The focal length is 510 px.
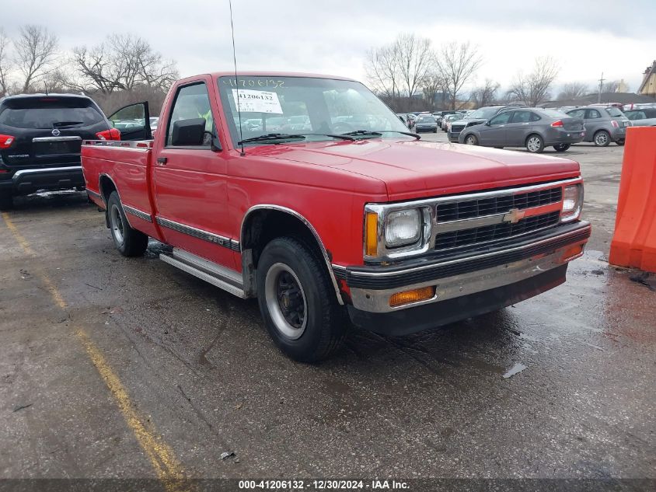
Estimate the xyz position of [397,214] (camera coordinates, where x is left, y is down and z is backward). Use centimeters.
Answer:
(-36, -16, -261)

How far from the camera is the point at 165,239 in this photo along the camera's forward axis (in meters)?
4.82

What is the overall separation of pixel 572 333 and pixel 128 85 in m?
55.2

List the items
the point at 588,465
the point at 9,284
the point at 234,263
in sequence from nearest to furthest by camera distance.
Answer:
the point at 588,465 < the point at 234,263 < the point at 9,284

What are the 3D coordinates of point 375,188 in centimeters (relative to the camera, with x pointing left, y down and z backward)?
(-23, -29, -254)

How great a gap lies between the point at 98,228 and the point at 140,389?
5.26 m

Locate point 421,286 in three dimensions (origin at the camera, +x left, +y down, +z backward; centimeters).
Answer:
(-49, 21, -265)

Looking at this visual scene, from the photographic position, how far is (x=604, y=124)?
1968cm

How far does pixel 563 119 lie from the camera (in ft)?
54.2

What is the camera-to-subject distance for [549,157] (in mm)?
3550

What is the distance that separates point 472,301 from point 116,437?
6.70 ft

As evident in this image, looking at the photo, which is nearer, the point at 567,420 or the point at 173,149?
the point at 567,420

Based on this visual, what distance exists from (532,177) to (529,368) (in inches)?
46.6

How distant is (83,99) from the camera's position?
8.97 metres

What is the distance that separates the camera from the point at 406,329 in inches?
109

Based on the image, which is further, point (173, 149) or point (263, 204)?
point (173, 149)

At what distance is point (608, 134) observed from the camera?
19680mm

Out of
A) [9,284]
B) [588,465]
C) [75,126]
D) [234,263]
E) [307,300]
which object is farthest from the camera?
[75,126]

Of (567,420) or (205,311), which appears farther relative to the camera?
(205,311)

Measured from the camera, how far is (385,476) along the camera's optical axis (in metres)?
2.28

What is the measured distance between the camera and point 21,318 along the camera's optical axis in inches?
166

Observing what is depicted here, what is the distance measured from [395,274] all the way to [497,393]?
3.27ft

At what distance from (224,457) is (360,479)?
65cm
